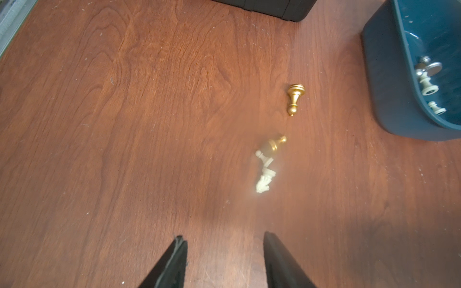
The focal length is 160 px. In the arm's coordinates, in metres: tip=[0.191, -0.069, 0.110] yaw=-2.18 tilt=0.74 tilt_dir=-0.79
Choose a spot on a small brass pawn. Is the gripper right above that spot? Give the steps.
Small brass pawn: pixel (296, 90)
Where the gripper would land: (214, 213)
Gap right in the picture ≈ 0.121 m
Gap up in the picture ≈ 0.162 m
Picture right, in the arm's axes = (cos(yaw), sin(yaw)) = (cos(-2.18), sin(-2.18)) = (-0.572, -0.820)
Picture up, in the arm's axes = (-sin(yaw), cos(yaw)) = (0.820, -0.572)
Move = gap right × picture right + gap up × picture up = 0.121 × (-0.572, -0.820) + 0.162 × (0.820, -0.572) = (0.064, -0.192) m
Goal = tip + move = (0.191, -0.069) + (0.064, -0.192) = (0.255, -0.261) m
Distance to move = √(0.064² + (-0.192)²) = 0.202 m
Lined up (within 0.02 m)? 0.202 ≥ 0.02, so no
